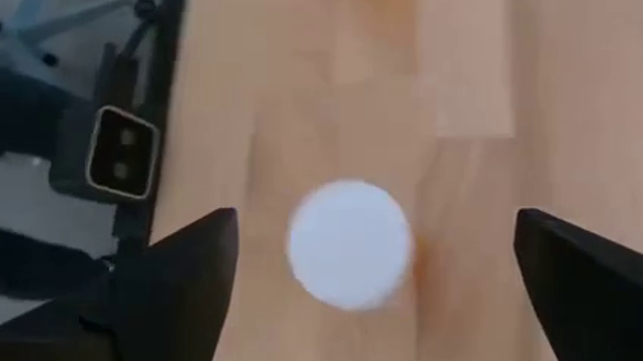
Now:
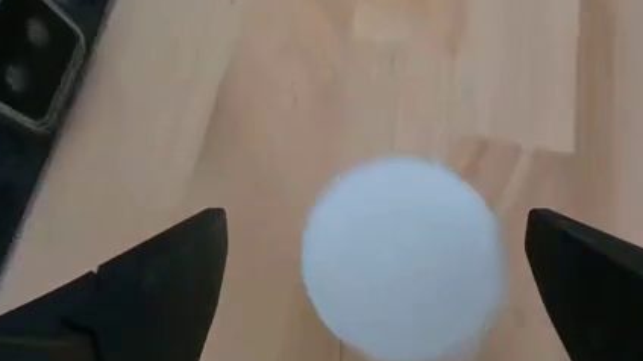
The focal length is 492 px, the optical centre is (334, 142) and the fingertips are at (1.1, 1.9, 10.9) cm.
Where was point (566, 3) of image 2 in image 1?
[496, 15]
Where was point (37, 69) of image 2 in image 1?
[132, 160]
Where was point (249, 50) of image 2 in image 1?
[267, 110]
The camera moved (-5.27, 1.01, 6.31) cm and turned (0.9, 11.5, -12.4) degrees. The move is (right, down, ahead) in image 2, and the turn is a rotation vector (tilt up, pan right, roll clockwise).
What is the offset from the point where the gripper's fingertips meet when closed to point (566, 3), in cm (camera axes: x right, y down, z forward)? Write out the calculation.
In image 1: (496, 15)
Lens distortion: small
Corrected for the turn = (496, 15) rotated by (-0.9, -11.5, 12.4) degrees = (413, 55)
Shift in x = 413 - 566 = -153 px
Pixels from centre = 413 - 334 = 79 px
Depth = (focal length * move right - pixels from centre * move ahead) / shift = (492 * (-5.27) - 79 * 6.31) / (-153) = (-2592.84 - 498.49) / (-153) = -3091.33 / (-153) = 20.2 cm
Right of the camera = (x - centre x) * depth / focal length = (566 - 334) * 20.2 / 492 = 9.5 cm
Down from the camera = (y - centre y) * depth / focal length = (3 - 142) * 20.2 / 492 = -5.7 cm
Offset = (right, down, depth) - fingertips = (9.5, -5.7, 20.2) - (1.1, 1.9, 10.9) = (8.4, -7.6, 9.3) cm
Between the fingers? no
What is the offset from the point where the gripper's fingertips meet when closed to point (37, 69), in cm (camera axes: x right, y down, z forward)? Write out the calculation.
In image 1: (132, 160)
Lens distortion: small
Corrected for the turn = (132, 160) rotated by (-0.9, -11.5, 12.4) degrees = (5, 110)
Shift in y = 110 - 69 = 41 px
Pixels from centre = 110 - 142 = -32 px
Depth = (focal length * move down - pixels from centre * move ahead) / shift = (492 * 1.01 - (-32) * 6.31) / 41 = (496.92 - (-201.92)) / 41 = 698.84 / 41 = 17.0 cm
Right of the camera ~ -10.4 cm
Down from the camera ~ -2.6 cm
Offset = (right, down, depth) - fingertips = (-10.4, -2.6, 17.0) - (1.1, 1.9, 10.9) = (-11.5, -4.5, 6.1) cm
Between the fingers? no
